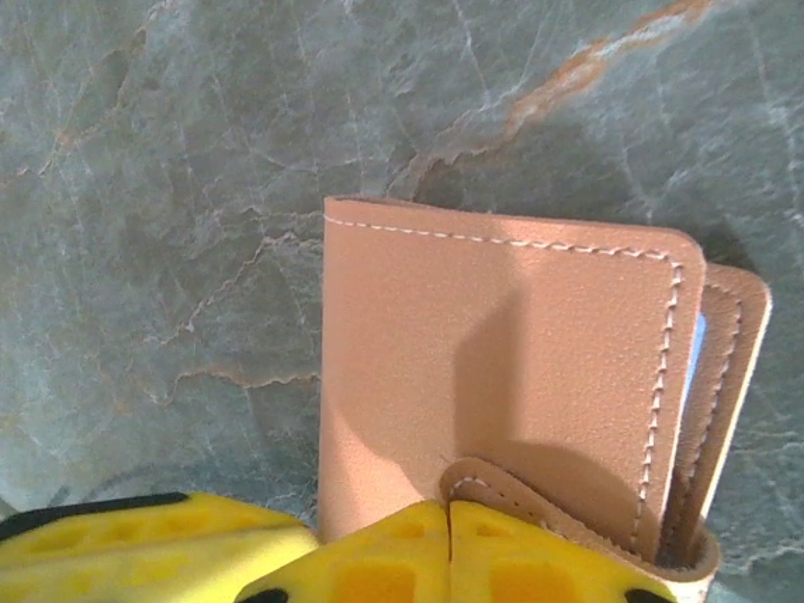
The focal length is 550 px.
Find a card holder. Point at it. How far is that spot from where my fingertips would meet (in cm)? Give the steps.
Where the fingertips would meet: pixel (457, 529), depth: about 9.3 cm
Card holder: pixel (516, 345), depth: about 8.4 cm
Forward = object depth - fingertip depth = 8.4 - 9.3 = -0.9 cm
Right of the fingertips: about 0.9 cm
Down from the fingertips: about -3.2 cm
Total distance = sqrt(forward^2 + right^2 + down^2) = sqrt((-0.9)^2 + 0.9^2 + (-3.2)^2) = 3.4 cm
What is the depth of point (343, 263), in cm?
10.2
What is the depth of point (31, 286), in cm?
24.2
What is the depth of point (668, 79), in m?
0.083
